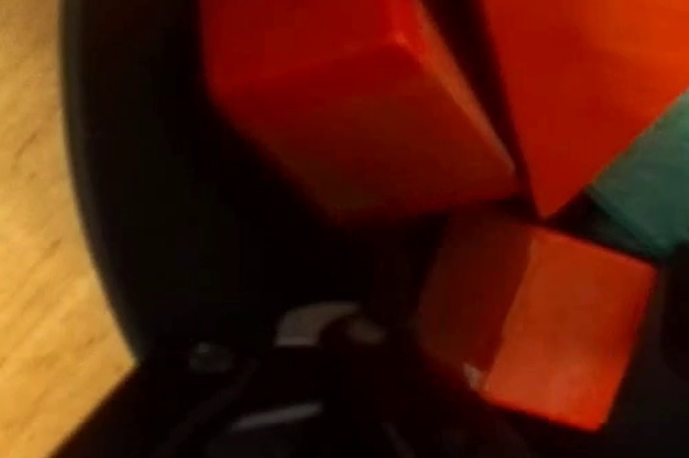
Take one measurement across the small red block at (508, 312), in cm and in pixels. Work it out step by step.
True size ≈ 3.4 cm
Opposite edges: (425, 284), (631, 353)
Size in pixels = √((631 - 425)² + (353 - 284)²) = 217 px
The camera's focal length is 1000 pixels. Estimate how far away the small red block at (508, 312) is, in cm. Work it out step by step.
Distance from the camera = focal length × true size / size in pixels = 1000 × 3.4 / 217 = 15.7 cm
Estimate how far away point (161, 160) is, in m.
0.138
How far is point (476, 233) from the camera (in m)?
0.160
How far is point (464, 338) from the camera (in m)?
0.158
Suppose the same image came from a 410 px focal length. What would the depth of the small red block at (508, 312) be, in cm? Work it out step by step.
Distance from the camera = focal length × true size / size in pixels = 410 × 3.4 / 217 = 6.4 cm
